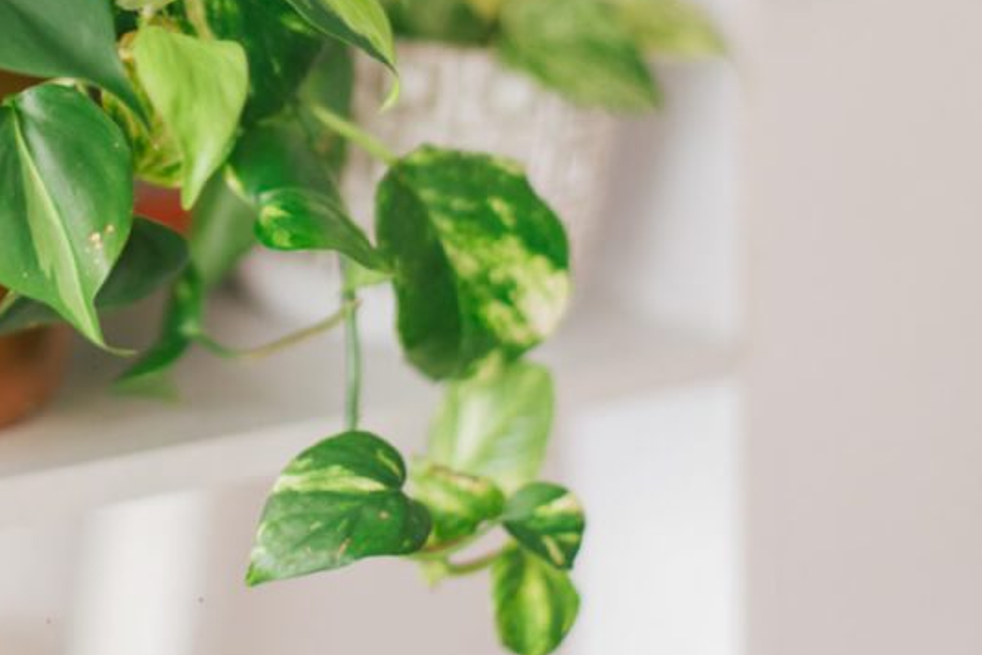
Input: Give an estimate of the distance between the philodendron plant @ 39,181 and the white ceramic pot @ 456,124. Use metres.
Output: 0.271 metres
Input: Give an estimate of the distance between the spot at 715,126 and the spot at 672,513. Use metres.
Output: 0.159 metres
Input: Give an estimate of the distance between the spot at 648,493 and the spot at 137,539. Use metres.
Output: 0.223 metres
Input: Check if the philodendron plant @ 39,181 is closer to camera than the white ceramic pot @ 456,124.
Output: yes
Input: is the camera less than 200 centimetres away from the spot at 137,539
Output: yes
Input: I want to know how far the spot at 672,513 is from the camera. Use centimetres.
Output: 105.8 centimetres
